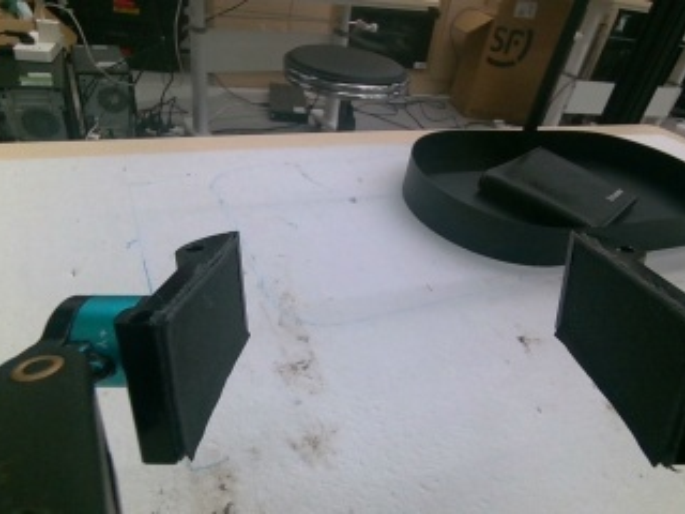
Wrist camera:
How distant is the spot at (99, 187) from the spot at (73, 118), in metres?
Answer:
1.249 m
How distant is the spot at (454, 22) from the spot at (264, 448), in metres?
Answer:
2.854 m
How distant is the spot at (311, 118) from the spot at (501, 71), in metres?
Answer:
1.097 m
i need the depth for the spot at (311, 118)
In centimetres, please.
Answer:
217.3 cm
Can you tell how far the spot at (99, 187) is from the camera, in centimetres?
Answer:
31.1 cm
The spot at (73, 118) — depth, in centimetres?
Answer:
134.7 cm
